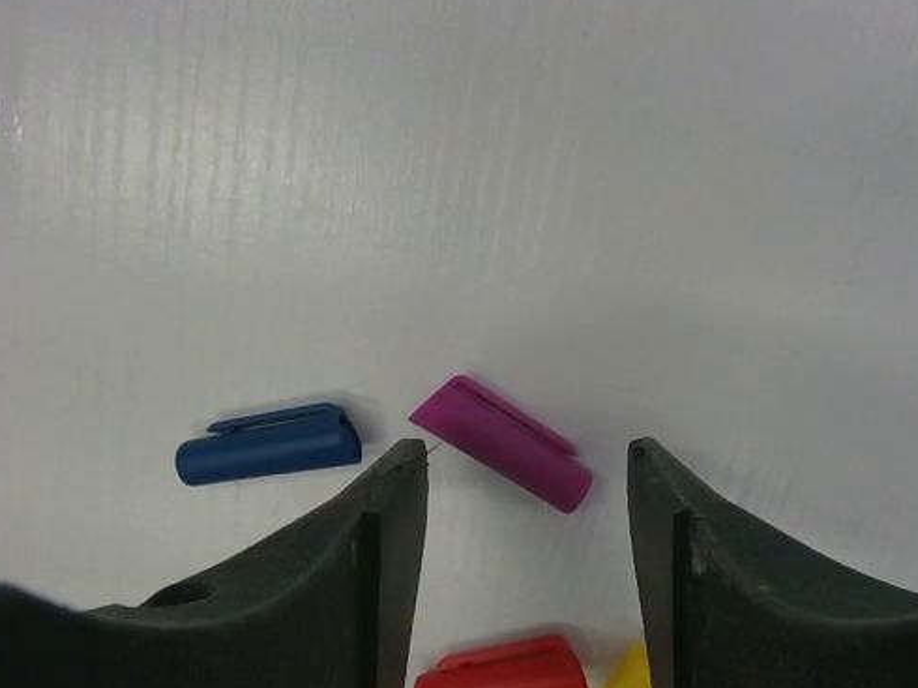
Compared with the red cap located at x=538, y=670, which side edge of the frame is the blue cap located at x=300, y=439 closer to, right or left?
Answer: Left.
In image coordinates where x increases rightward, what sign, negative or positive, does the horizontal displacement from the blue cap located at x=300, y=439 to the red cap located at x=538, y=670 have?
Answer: Positive.
